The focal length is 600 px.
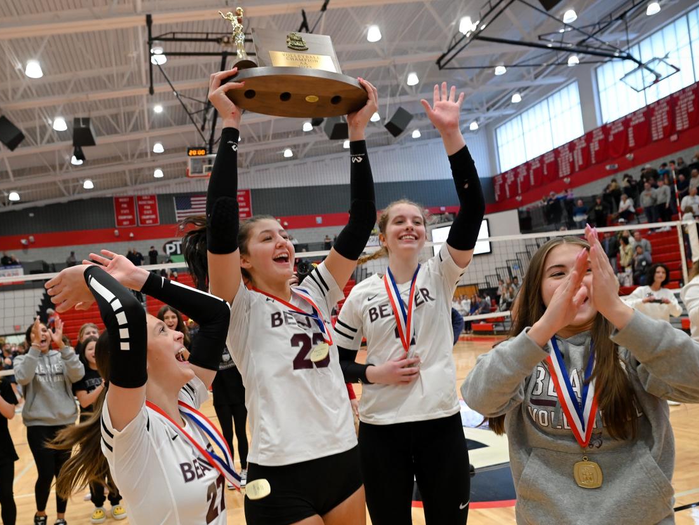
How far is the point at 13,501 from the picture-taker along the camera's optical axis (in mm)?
4284

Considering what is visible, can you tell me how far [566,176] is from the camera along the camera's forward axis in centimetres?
2193

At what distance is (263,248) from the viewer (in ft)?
7.09

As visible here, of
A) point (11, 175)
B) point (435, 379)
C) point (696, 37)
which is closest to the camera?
point (435, 379)

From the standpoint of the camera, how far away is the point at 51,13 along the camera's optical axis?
11.0 metres

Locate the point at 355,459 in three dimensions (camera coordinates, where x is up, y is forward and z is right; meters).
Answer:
(-0.64, 1.96, 0.02)

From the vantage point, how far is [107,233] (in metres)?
25.1

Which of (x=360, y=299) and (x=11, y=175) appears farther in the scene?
(x=11, y=175)

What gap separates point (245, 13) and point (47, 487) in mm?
9478

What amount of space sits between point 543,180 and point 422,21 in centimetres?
960

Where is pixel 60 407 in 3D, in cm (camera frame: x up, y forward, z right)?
(-115, 474, -229)

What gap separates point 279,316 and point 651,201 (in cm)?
1556

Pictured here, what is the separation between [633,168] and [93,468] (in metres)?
20.3

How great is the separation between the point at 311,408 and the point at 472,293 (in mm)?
18263

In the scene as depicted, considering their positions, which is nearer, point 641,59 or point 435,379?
point 435,379

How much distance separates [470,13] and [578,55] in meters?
5.49

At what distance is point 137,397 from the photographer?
1510 millimetres

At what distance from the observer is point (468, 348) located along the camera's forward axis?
14.4 metres

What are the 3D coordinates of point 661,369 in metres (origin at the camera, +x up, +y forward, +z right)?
(-0.25, 1.41, 0.73)

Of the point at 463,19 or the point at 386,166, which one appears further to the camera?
the point at 386,166

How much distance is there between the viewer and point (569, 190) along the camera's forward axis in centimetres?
2141

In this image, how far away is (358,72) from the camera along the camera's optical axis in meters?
18.4

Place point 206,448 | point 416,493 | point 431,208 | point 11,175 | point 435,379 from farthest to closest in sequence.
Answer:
point 431,208
point 11,175
point 416,493
point 435,379
point 206,448
